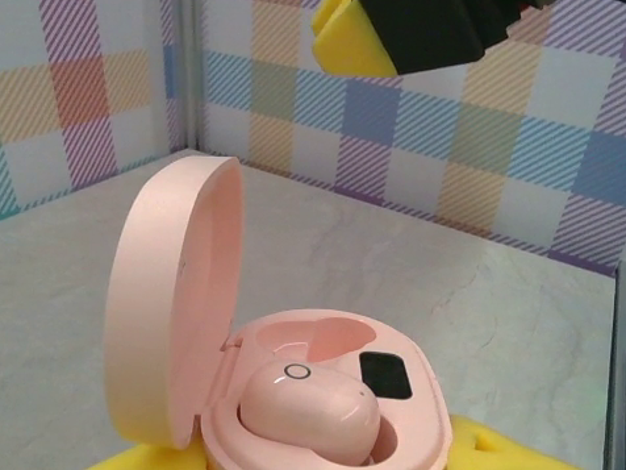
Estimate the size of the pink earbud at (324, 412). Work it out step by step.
Actual span: about 2.0 cm
Edge pixels: (246, 385), (377, 431)
Apparent span = sqrt((377 - 246)^2 + (431 - 385)^2) = 139 px
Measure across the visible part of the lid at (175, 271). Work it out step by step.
Actual span: about 3.8 cm
Edge pixels: (151, 444), (192, 157)
Apparent span = sqrt((192 - 151)^2 + (444 - 157)^2) = 290 px
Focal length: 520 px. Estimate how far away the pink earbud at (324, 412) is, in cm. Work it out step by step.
Depth = focal length * actual span / apparent span = 520 * 2.0 / 139 = 7.5 cm
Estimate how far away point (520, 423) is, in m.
0.43
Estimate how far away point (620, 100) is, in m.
0.63
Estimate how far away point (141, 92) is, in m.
0.84
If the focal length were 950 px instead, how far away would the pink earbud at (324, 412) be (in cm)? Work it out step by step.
Depth = focal length * actual span / apparent span = 950 * 2.0 / 139 = 13.7 cm
